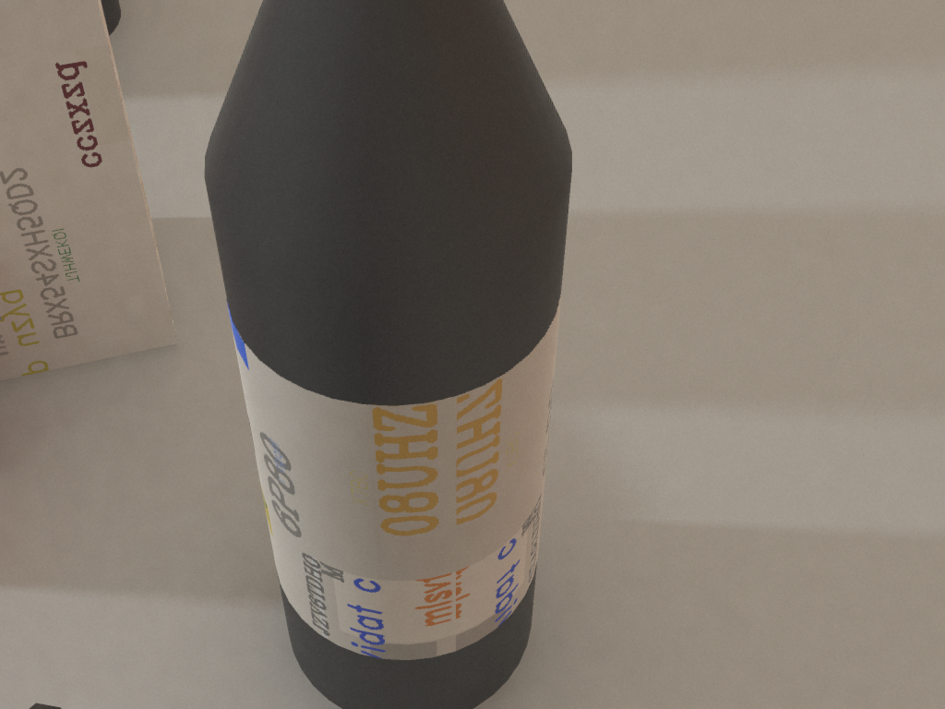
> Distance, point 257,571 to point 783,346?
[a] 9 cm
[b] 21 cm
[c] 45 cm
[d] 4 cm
b
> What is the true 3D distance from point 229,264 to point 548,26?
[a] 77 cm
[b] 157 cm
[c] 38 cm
c
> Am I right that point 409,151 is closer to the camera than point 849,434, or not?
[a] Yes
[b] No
a
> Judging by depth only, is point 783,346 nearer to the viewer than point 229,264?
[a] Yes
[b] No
b
